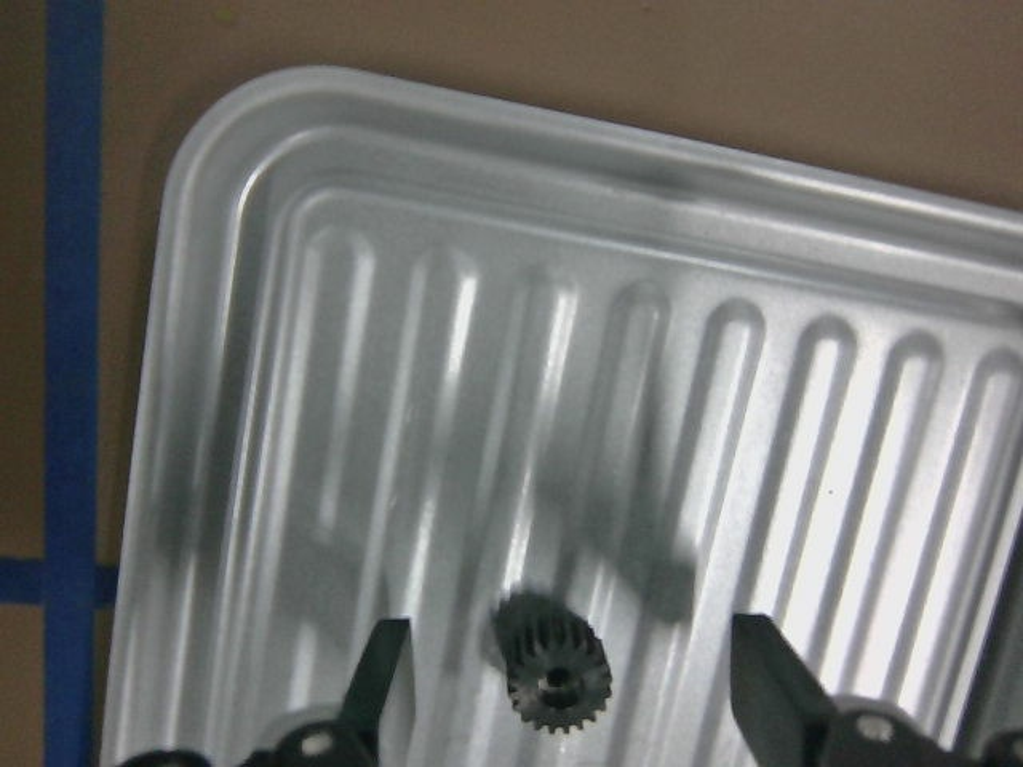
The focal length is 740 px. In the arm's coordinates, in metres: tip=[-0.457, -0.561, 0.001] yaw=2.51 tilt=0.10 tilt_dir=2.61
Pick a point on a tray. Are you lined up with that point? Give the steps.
Tray: at (224, 176)
Spot straight below the gripper: (569, 651)
Gap right in the image ≈ -0.064 m
Gap up in the image ≈ 0.099 m
Image right, in the arm's axes = (cos(yaw), sin(yaw)) = (cos(2.51), sin(2.51)) = (-0.807, 0.590)
Image up, in the arm's axes = (-sin(yaw), cos(yaw)) = (-0.590, -0.807)
Move = gap right * image right + gap up * image up = -0.064 * (-0.807, 0.590) + 0.099 * (-0.590, -0.807) = (-0.007, -0.118) m
Goal = tip + move = (-0.457, -0.561) + (-0.007, -0.118) = (-0.464, -0.679) m
Length of the move = sqrt((-0.007)^2 + (-0.118)^2) = 0.118 m
Lined up (within 0.02 m)? 0.118 >= 0.02, so no
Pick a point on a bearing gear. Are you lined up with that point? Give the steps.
Bearing gear: at (552, 679)
Spot straight below the gripper: (569, 651)
Gap right in the image ≈ -0.005 m
Gap up in the image ≈ -0.001 m
Image right, in the arm's axes = (cos(yaw), sin(yaw)) = (cos(2.51), sin(2.51)) = (-0.807, 0.590)
Image up, in the arm's axes = (-sin(yaw), cos(yaw)) = (-0.590, -0.807)
Move = gap right * image right + gap up * image up = -0.005 * (-0.807, 0.590) + (-0.001) * (-0.590, -0.807) = (0.005, -0.002) m
Goal = tip + move = (-0.457, -0.561) + (0.005, -0.002) = (-0.452, -0.563) m
Length of the move = sqrt(0.005^2 + (-0.002)^2) = 0.005 m
Lined up (within 0.02 m)? 0.005 < 0.02, so yes
